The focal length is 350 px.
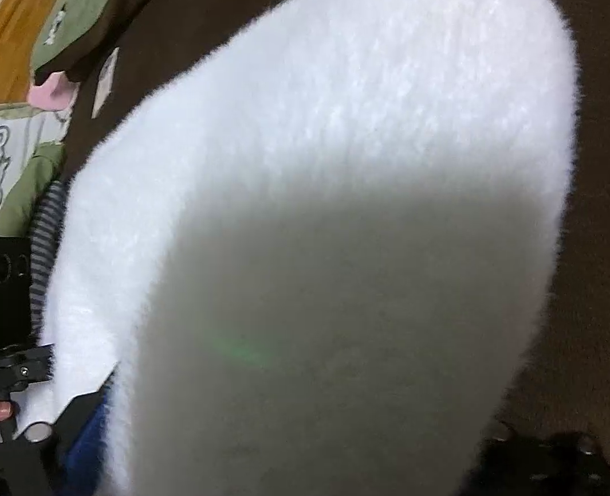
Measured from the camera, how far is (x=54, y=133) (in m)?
0.81

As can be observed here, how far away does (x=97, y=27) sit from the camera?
21.59 inches

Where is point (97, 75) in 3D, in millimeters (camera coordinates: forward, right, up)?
(635, -457, 403)

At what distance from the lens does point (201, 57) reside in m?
0.26

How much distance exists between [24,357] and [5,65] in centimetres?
127.7

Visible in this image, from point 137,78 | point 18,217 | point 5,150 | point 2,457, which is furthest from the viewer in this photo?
point 5,150

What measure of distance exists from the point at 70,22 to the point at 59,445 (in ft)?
2.95

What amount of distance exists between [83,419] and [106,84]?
25.39 inches

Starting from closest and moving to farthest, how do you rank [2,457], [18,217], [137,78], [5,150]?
[2,457] → [137,78] → [18,217] → [5,150]

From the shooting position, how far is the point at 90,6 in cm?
52.1

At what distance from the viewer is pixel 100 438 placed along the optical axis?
7.2 cm

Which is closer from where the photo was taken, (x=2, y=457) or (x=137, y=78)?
(x=2, y=457)

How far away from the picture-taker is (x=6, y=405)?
166 millimetres

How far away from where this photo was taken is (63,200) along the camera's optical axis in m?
0.56

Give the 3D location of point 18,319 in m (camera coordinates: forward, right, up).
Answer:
(0.202, -0.219, -0.054)

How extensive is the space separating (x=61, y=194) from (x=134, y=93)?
322 millimetres

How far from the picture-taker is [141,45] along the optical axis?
428mm

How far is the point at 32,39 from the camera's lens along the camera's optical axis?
809 millimetres

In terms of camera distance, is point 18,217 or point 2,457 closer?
point 2,457

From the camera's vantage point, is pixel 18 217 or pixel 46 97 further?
pixel 46 97

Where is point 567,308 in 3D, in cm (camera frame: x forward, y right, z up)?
(7.5, 7.1, -1.5)

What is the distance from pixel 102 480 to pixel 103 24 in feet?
2.65

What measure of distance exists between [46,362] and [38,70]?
0.92 meters
